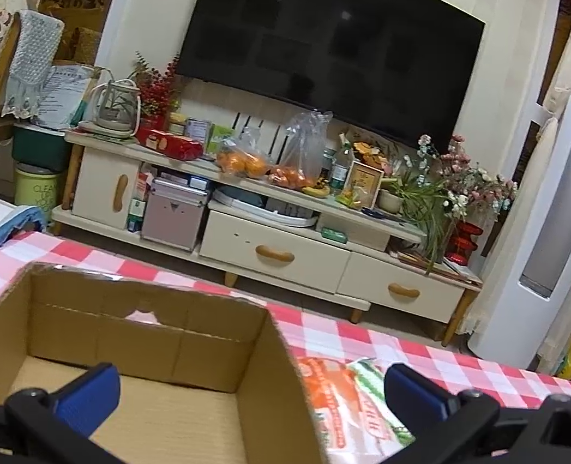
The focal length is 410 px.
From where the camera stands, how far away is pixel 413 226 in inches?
61.50

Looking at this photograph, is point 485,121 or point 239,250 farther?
point 485,121

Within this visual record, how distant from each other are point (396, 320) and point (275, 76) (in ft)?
3.620

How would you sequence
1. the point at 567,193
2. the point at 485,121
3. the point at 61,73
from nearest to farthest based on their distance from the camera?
the point at 567,193, the point at 61,73, the point at 485,121

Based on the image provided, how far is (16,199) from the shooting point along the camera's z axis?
141.9cm

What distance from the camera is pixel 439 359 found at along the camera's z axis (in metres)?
0.569

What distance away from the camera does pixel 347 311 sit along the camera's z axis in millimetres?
1577

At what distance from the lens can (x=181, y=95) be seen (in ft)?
5.152

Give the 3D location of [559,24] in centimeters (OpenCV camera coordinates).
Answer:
(133.7, -103.7, 144.6)

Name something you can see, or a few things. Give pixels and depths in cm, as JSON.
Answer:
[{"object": "open cardboard box", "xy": [146, 320], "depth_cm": 31.7}]

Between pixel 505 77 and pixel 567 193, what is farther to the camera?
pixel 505 77

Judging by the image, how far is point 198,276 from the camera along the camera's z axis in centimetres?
148.5

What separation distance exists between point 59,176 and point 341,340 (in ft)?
4.480

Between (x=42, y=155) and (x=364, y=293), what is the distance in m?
1.370

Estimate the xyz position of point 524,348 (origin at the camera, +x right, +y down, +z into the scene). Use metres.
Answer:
(1.013, 0.455, 1.439)

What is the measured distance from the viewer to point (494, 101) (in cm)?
160.5

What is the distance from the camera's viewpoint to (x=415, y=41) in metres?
1.489

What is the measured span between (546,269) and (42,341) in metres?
1.683
